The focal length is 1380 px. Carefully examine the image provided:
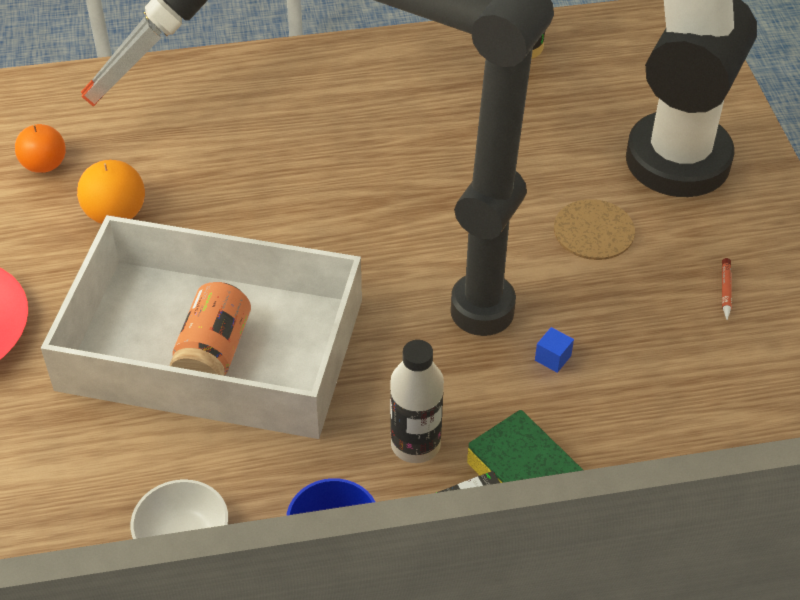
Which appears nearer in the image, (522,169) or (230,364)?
(230,364)

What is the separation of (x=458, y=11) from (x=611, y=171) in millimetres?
505

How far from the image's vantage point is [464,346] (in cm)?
155.2

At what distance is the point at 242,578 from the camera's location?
0.870 meters

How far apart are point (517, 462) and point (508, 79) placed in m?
0.392

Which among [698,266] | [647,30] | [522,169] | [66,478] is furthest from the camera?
[647,30]

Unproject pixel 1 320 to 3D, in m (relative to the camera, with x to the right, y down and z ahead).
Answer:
(-0.453, 0.023, 1.564)

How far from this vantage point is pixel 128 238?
1.592 metres

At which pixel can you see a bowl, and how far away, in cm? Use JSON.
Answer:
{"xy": [178, 509], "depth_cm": 140.3}

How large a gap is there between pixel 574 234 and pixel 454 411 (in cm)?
30.2

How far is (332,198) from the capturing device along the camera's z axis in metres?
1.704

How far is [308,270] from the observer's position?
1566 millimetres

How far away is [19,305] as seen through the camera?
1.563 metres

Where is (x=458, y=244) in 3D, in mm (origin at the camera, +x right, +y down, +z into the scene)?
(70, -67, 1654)

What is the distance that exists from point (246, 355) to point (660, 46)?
0.586 metres

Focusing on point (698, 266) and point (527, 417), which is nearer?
point (527, 417)

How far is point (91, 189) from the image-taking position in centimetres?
162.2

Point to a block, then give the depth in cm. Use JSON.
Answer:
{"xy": [554, 349], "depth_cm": 151.1}

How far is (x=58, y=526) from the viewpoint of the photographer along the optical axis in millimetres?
1396
